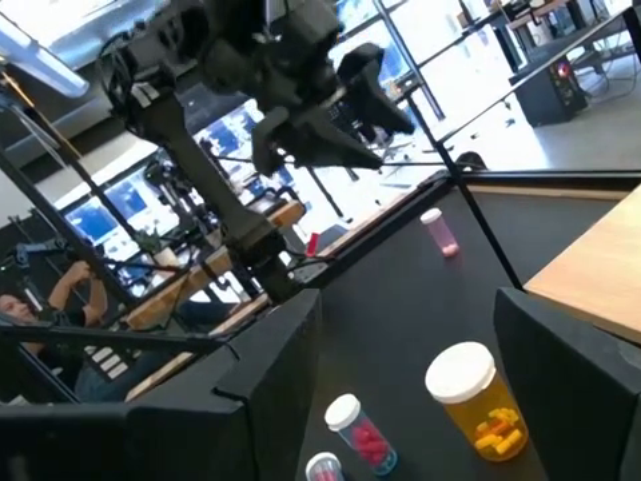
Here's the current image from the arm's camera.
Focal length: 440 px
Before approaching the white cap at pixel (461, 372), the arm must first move 4.0 cm right and 11.2 cm down.
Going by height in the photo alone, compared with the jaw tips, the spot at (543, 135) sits higher.
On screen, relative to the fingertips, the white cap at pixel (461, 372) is lower.
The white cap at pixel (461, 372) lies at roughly 26.3 cm from the camera.
